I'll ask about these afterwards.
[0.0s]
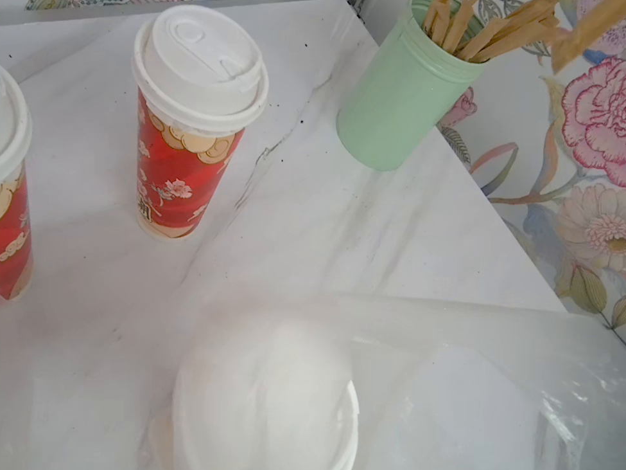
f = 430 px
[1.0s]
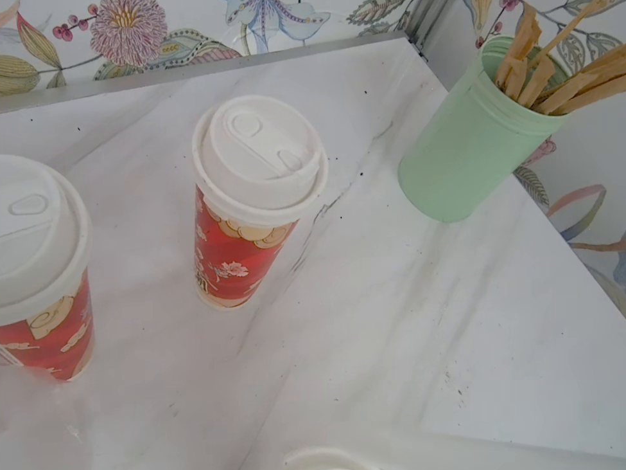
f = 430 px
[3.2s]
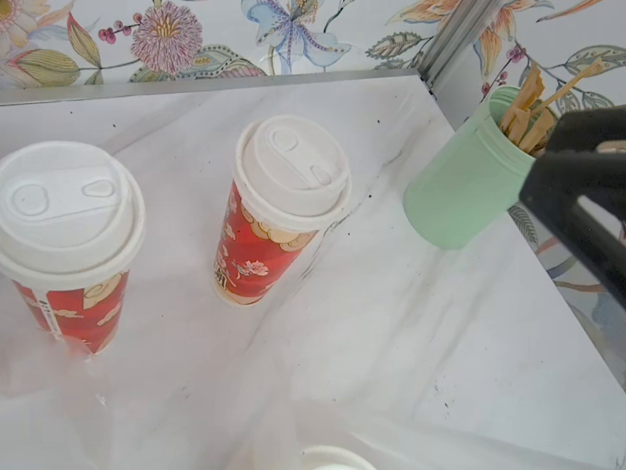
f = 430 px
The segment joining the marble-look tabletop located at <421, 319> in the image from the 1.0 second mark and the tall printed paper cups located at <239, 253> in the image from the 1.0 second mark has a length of 25 cm.
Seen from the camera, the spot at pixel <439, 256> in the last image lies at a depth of 57 cm.
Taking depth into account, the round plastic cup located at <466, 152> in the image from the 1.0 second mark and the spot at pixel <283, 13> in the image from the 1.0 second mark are 31 cm apart.
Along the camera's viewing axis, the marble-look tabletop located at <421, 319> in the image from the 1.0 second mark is 46 cm out.
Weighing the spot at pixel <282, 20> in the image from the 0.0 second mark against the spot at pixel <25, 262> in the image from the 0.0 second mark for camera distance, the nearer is the spot at pixel <25, 262> in the image from the 0.0 second mark.
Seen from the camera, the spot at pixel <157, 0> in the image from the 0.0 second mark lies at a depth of 58 cm.
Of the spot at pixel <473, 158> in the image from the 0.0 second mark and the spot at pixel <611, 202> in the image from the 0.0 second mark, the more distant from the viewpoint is the spot at pixel <473, 158> in the image from the 0.0 second mark.
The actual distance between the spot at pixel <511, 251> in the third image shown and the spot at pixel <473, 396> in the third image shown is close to 22 cm.
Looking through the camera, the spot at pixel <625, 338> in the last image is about 64 cm away.
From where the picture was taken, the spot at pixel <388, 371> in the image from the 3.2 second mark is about 46 cm away.
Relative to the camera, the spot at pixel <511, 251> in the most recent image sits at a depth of 63 cm.
